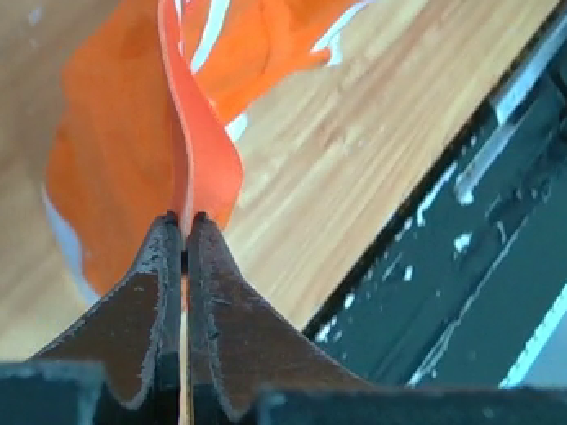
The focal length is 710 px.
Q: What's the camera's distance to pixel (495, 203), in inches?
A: 18 in.
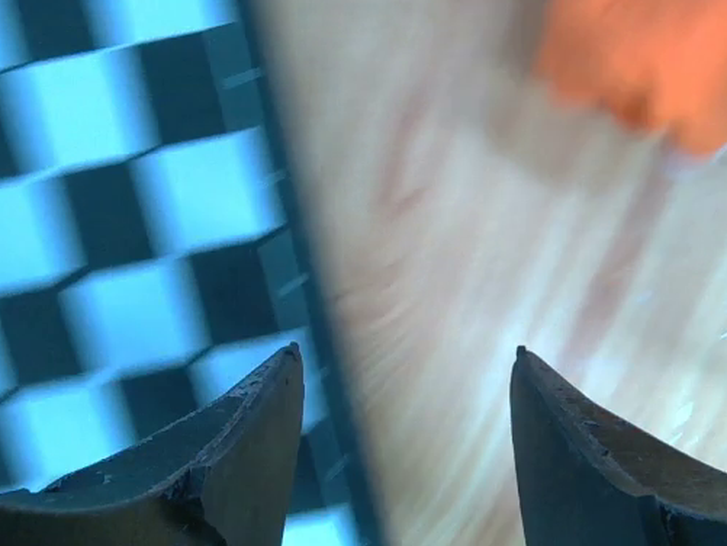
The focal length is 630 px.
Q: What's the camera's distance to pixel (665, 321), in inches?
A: 10 in.
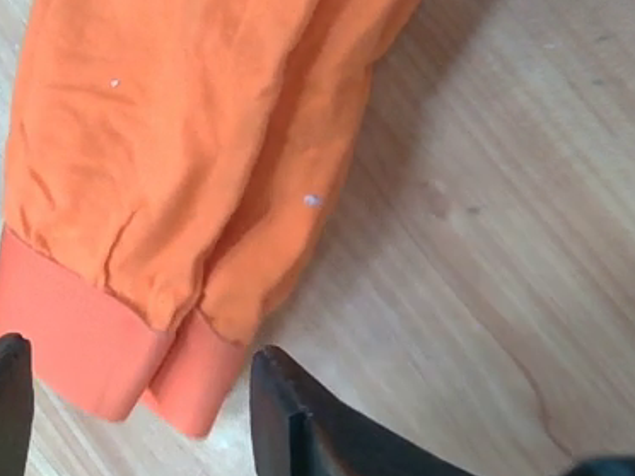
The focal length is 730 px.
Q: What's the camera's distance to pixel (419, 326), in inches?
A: 7 in.
